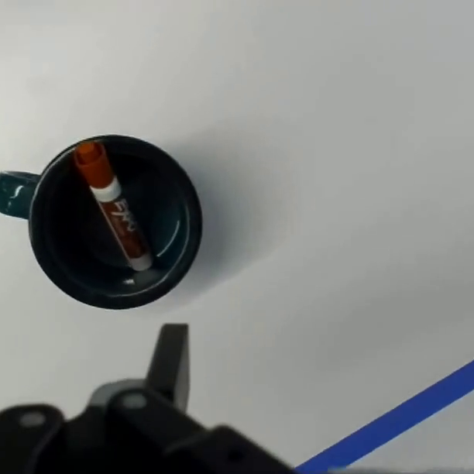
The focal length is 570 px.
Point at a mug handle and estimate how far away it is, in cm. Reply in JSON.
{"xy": [16, 183], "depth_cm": 34.3}
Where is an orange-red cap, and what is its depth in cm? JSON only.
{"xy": [89, 153], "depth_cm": 31.2}
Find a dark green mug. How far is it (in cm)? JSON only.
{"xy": [47, 198], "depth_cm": 33.3}
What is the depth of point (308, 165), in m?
0.43
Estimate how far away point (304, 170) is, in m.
0.43
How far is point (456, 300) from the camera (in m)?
0.46
